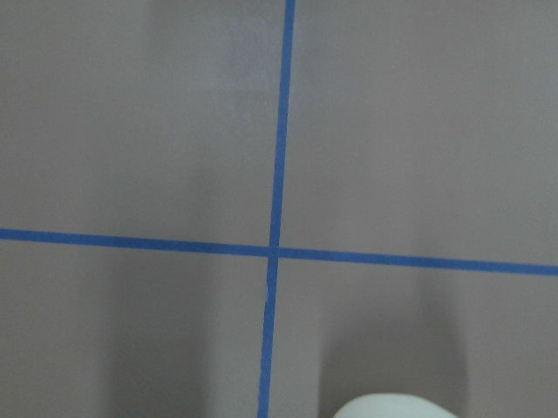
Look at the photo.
depth from camera for pixel (x=540, y=157)
[millimeters] -> 424 millimetres
Give me the range from the camera to pixel (x=438, y=203). [millimeters] -> 409 millimetres
Please verify whether the lens is less than 800 millimetres from pixel (x=269, y=171). Return a boolean. -> true
Estimate how far pixel (x=296, y=276) lies from pixel (x=438, y=203) in the physical scene. [millimeters] -> 163 millimetres
Along the viewing direction, how far away is pixel (x=44, y=363) in millimeters? -> 363 millimetres
In this picture, how far from the camera is pixel (x=216, y=273) in millimeters? -> 384 millimetres
Now find how far pixel (x=540, y=157) is from pixel (x=44, y=363). [millimeters] -> 529 millimetres
What distance separates pixel (x=296, y=276) from the camera in millimeters? -> 389 millimetres
